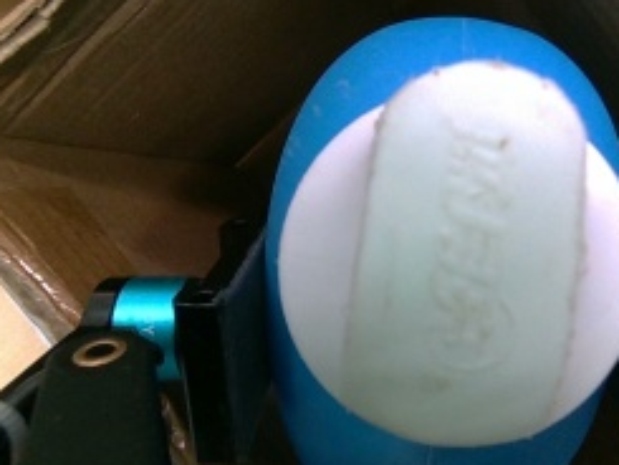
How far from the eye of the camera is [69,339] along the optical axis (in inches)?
3.01

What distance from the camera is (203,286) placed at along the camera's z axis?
8.3 centimetres

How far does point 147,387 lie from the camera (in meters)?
0.067

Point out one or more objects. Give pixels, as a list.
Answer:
- box (160, 74)

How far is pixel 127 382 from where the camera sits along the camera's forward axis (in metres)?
0.068

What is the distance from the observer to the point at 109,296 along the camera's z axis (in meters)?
0.084

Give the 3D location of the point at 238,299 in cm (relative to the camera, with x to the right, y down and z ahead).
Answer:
(-1.0, 1.0, 8.3)

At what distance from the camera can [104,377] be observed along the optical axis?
6.9cm

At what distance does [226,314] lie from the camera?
7.8 centimetres

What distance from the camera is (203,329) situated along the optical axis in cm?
7.8

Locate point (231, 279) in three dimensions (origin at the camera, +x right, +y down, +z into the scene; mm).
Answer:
(-11, 7, 84)
